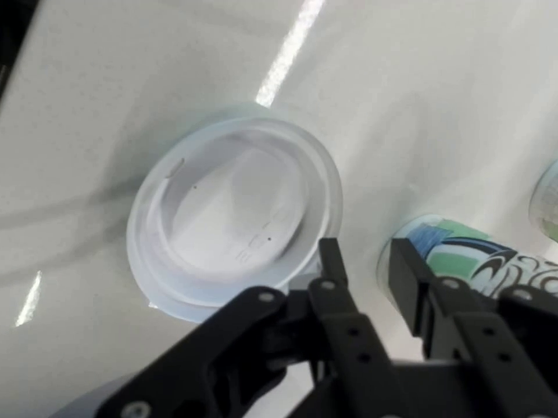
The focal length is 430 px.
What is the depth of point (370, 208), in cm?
22.7
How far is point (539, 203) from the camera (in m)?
0.28
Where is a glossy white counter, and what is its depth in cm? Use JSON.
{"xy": [428, 69], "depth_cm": 20.4}
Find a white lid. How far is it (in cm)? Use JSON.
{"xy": [236, 209], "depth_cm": 19.2}
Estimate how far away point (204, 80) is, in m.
0.16
